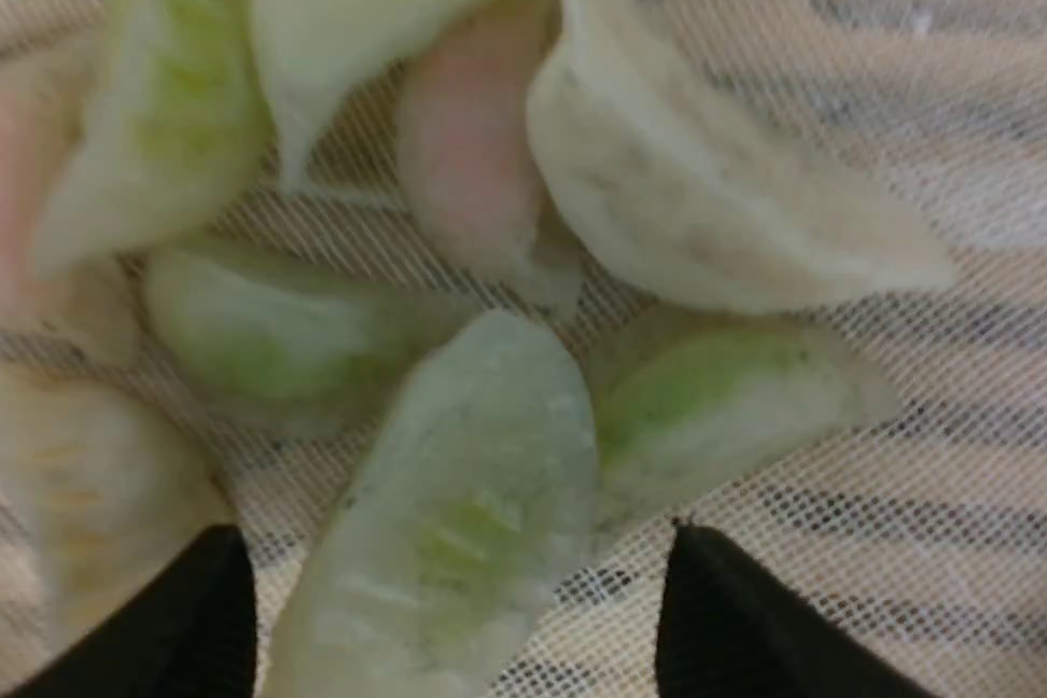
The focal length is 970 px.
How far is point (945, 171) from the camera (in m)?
0.12
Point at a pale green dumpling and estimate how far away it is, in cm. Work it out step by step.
Pixel: (165, 165)
Endpoints: (92, 99), (265, 149)
Apparent span = √((265 - 92)² + (149 - 99)²) = 180 px
Actual span ≈ 1.9 cm
Distance = focal length · actual span / apparent span = 970 · 1.9 / 180 = 10.2 cm
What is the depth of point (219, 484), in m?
0.14
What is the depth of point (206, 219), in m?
0.12
